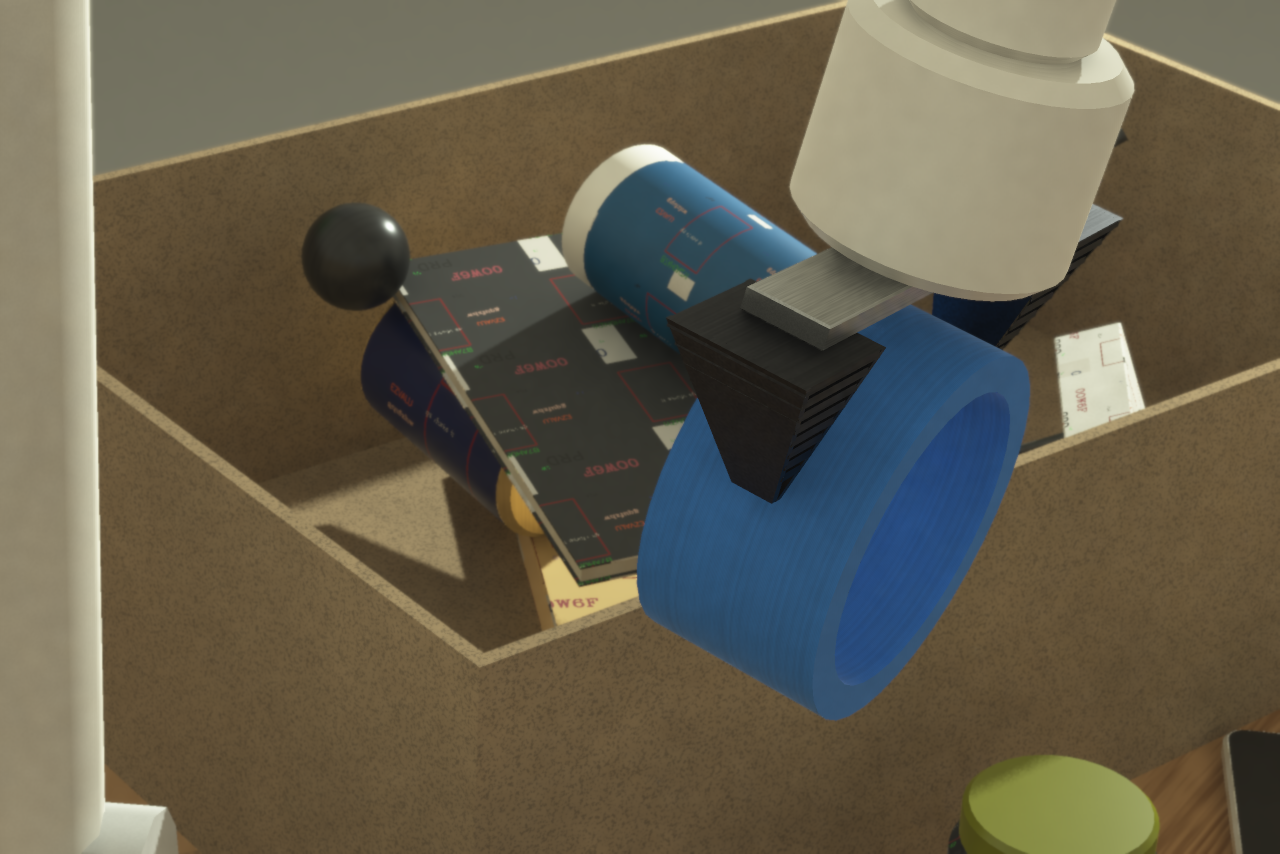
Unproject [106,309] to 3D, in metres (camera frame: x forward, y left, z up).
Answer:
(1.257, 0.228, 0.050)

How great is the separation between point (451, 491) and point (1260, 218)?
0.405m

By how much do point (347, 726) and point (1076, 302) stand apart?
2.090 feet

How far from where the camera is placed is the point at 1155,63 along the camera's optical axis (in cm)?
142.7

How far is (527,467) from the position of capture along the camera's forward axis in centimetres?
117.2

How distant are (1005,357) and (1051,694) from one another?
469 millimetres

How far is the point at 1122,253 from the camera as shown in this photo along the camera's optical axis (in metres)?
1.477

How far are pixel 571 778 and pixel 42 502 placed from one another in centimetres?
23.1

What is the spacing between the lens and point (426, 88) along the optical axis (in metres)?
3.937

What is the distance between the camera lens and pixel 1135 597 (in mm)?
1127

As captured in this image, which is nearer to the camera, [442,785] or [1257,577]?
[442,785]

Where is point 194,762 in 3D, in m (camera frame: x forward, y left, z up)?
(1.086, 0.164, -0.124)

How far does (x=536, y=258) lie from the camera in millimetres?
1298

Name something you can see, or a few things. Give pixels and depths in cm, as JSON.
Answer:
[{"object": "ball", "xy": [355, 256], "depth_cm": 124.1}]

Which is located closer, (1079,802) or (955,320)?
(955,320)

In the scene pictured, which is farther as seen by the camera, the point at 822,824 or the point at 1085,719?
the point at 1085,719

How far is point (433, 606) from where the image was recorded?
1.262 metres

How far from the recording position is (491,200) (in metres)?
1.372
